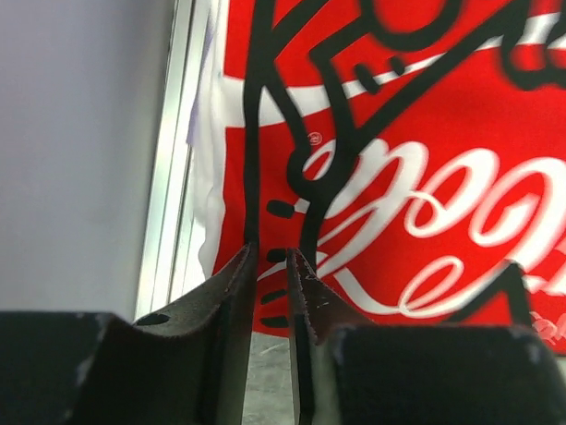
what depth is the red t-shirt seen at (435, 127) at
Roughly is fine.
Roughly 5 inches
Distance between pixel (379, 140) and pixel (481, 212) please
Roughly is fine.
Roughly 2 inches
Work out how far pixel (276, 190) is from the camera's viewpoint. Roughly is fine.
Roughly 6 inches
